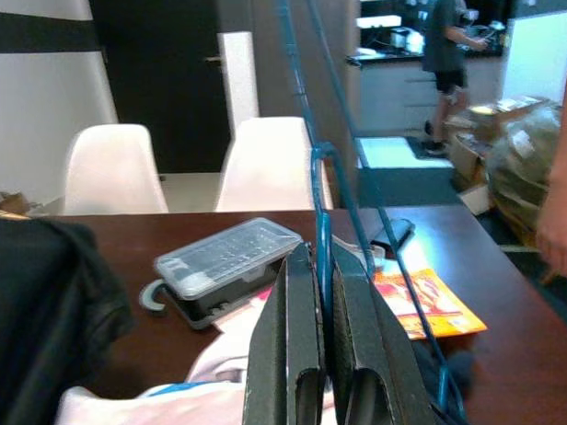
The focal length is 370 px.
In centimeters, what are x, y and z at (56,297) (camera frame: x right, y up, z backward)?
(-15.7, -5.9, -26.0)

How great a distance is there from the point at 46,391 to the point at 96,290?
6.6 cm

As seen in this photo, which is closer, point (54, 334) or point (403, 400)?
point (403, 400)

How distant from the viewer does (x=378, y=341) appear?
73 mm

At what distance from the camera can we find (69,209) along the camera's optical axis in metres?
1.109

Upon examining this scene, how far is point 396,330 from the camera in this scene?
0.077 metres

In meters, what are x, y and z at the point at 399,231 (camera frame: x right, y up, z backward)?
(0.174, -0.028, -0.566)

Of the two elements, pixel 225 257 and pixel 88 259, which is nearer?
pixel 88 259

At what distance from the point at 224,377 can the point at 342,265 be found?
0.227m

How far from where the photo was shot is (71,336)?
25.2cm

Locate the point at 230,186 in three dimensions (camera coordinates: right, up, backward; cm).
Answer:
(-17.3, 8.6, -121.4)

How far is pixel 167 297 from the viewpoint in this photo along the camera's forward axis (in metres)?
0.473

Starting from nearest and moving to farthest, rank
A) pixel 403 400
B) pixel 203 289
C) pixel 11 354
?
pixel 403 400, pixel 11 354, pixel 203 289

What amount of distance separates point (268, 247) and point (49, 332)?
27.4cm

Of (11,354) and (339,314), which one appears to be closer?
(339,314)

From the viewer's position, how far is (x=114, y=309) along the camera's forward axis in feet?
0.880

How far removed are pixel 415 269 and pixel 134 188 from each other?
827 millimetres

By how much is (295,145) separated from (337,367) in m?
1.134

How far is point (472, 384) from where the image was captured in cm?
32.3

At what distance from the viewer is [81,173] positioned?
43.55 inches

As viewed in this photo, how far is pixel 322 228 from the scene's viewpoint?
10.4 centimetres

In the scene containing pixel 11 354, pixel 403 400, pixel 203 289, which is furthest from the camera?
pixel 203 289

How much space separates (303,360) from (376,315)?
0.020 m
